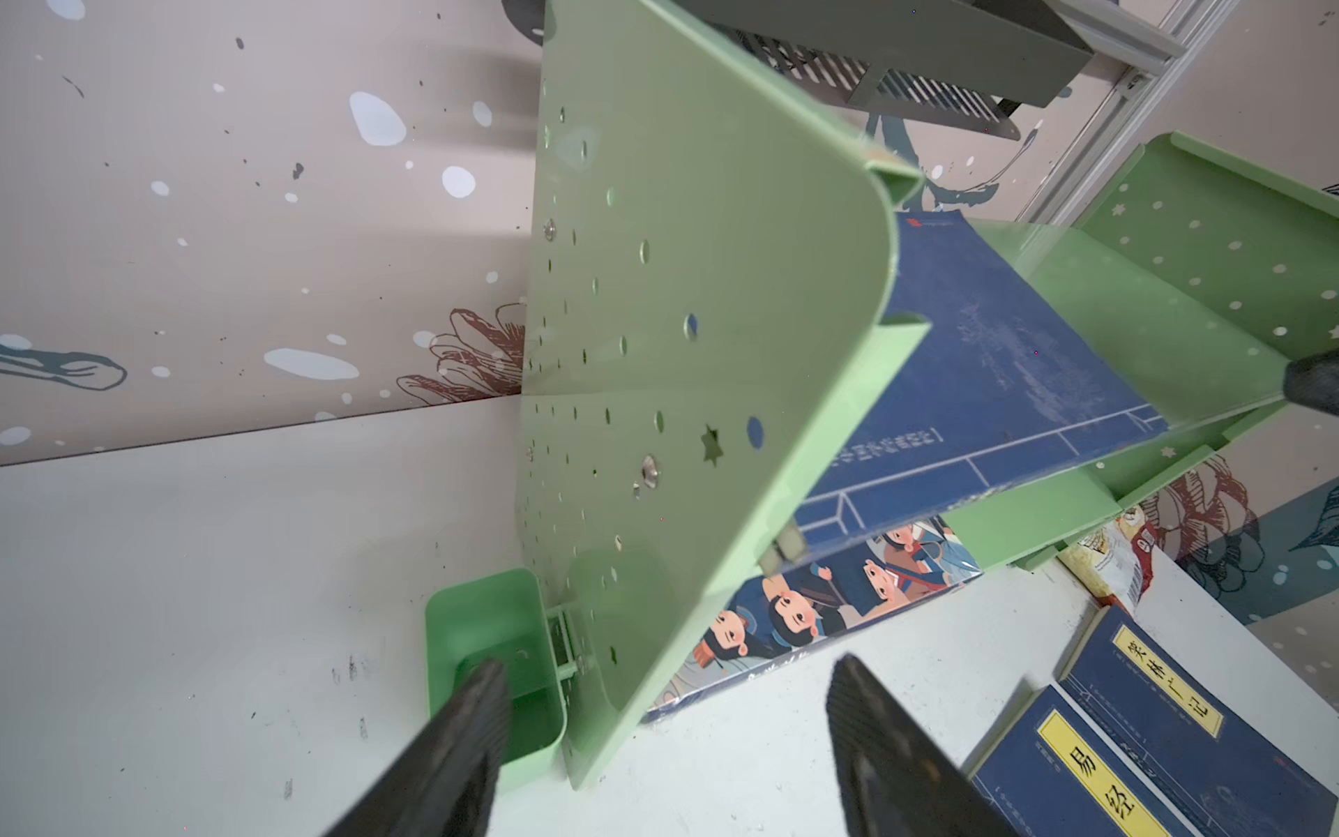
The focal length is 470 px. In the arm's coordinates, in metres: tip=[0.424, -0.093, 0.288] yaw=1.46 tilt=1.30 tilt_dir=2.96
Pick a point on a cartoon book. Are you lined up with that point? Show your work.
Cartoon book: at (834, 602)
Going straight down, the gripper lands: below the picture
Error right in the picture ≈ 0.124 m
Error up in the picture ≈ 0.086 m
Picture right, in the arm's axes = (cos(yaw), sin(yaw)) = (cos(1.46), sin(1.46)) = (0.111, 0.994)
Picture up, in the arm's axes = (-sin(yaw), cos(yaw)) = (-0.994, 0.111)
Move = error right · picture right + error up · picture up = 0.124 · (0.111, 0.994) + 0.086 · (-0.994, 0.111) = (-0.072, 0.133) m
Target = tip + move = (0.424, -0.093) + (-0.072, 0.133) = (0.352, 0.040) m
Distance to move = √((-0.072)² + 0.133²) = 0.151 m
Lined up (within 0.02 m)? 0.151 ≥ 0.02, so no
